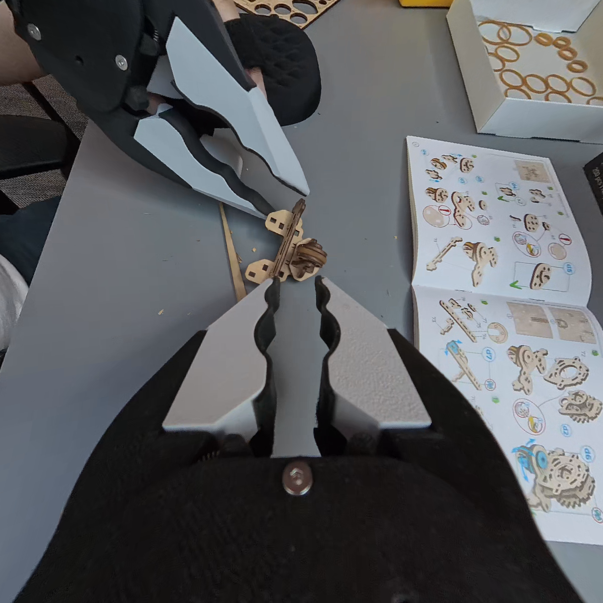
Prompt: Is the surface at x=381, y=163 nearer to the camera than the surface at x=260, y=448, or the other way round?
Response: the surface at x=260, y=448

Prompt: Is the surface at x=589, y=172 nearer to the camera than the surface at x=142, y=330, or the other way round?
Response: the surface at x=142, y=330

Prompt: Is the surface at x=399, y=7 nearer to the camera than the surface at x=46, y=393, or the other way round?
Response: the surface at x=46, y=393

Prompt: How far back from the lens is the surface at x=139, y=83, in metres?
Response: 0.140 metres

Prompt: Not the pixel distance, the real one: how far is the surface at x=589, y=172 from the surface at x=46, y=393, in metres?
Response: 0.469 metres

